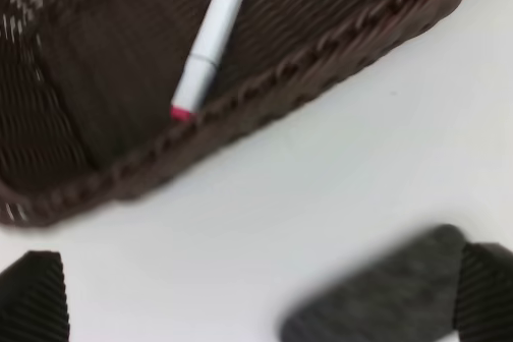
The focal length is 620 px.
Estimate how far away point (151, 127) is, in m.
0.37
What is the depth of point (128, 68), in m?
0.38
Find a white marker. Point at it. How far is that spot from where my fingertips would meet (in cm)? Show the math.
Where the fingertips would meet: at (260, 268), depth ≈ 12.4 cm
White marker: at (205, 56), depth ≈ 35.3 cm
Forward = object depth - fingertip depth = 35.3 - 12.4 = 22.9 cm
Right of the fingertips ≈ -2.6 cm
Down from the fingertips ≈ -6.5 cm
Straight-line distance = √(forward² + right² + down²) = √(22.9² + (-2.6)² + (-6.5)²) = 23.9 cm
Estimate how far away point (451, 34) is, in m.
0.35
